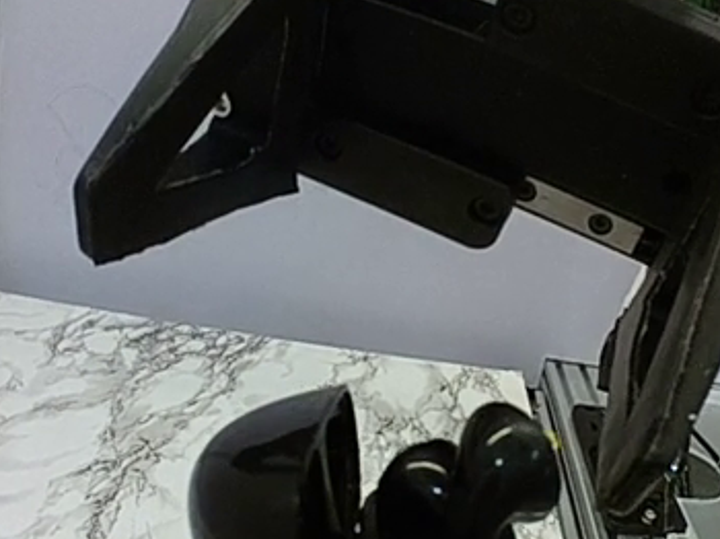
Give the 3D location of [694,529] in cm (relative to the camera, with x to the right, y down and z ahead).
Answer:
(26.6, 21.1, 48.7)

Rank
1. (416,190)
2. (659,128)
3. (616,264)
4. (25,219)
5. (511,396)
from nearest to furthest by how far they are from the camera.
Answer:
(659,128) → (416,190) → (511,396) → (616,264) → (25,219)

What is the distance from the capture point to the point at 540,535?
0.47 meters

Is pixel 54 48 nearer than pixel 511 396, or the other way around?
pixel 511 396

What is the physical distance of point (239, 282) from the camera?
31.41 inches

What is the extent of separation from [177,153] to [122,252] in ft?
0.06

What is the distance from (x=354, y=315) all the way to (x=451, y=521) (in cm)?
71.6

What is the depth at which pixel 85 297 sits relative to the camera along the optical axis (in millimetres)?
833

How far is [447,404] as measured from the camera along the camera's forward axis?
653 mm

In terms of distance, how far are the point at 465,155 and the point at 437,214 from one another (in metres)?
0.02

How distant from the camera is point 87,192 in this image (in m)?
0.09

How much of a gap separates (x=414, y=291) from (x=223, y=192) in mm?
648

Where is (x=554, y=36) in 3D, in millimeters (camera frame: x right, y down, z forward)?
(36, -44, 122)

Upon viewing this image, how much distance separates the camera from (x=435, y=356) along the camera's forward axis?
0.80m

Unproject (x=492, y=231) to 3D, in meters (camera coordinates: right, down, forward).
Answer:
(0.031, -0.009, 0.160)

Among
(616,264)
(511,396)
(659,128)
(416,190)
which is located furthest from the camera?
(616,264)

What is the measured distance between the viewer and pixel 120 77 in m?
0.74

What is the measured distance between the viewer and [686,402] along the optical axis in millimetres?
78

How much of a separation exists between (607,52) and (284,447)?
0.09 metres

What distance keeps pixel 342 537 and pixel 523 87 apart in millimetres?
101

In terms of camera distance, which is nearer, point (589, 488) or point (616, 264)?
point (589, 488)

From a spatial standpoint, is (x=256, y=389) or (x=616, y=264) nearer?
(x=256, y=389)

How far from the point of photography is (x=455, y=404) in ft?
2.15
